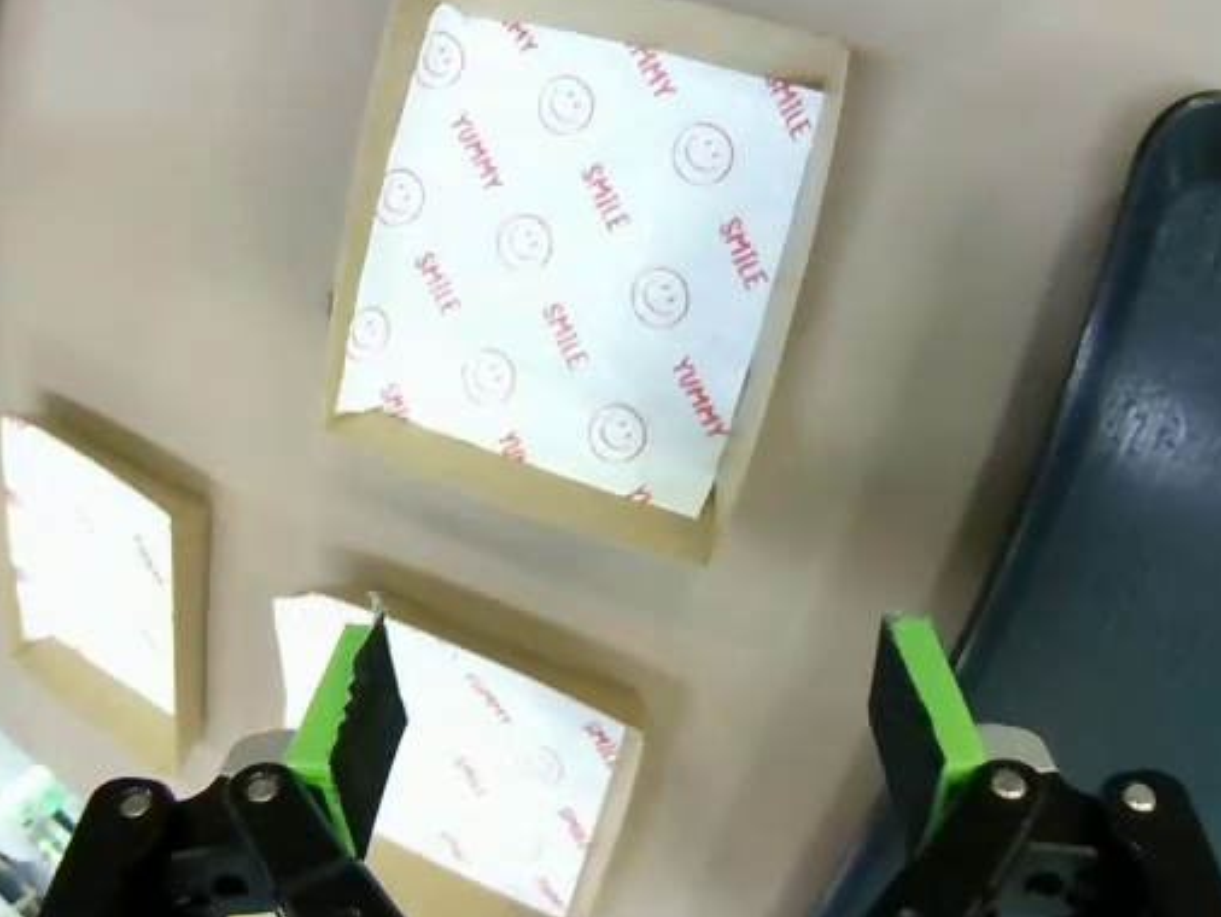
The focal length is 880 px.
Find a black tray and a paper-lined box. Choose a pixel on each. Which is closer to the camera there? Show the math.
Black tray: pixel (1181, 621), depth ≈ 22.1 cm
Paper-lined box: pixel (592, 172), depth ≈ 24.8 cm
Comparison: 22.1 < 24.8
Closer to the camera: black tray
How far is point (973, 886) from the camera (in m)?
0.074
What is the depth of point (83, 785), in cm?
41.4
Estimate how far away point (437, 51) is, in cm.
25.3
